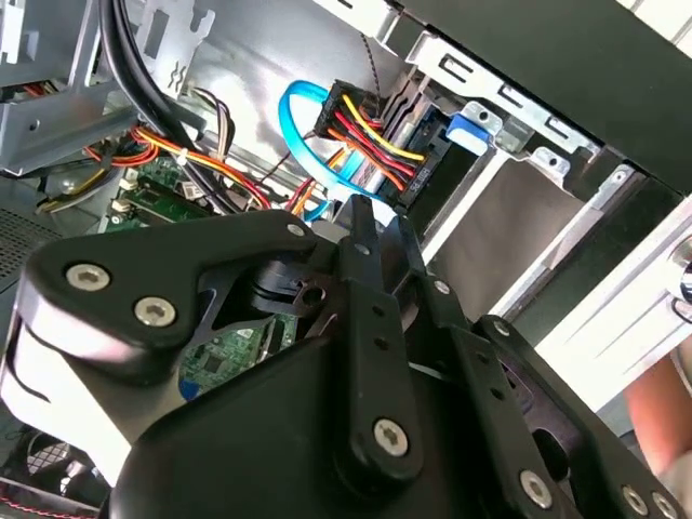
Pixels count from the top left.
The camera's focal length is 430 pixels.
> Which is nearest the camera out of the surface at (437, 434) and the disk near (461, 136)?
surface at (437, 434)
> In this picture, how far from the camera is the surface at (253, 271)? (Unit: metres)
0.103
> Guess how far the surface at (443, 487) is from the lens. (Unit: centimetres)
6.8
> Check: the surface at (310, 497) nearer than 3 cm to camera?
No
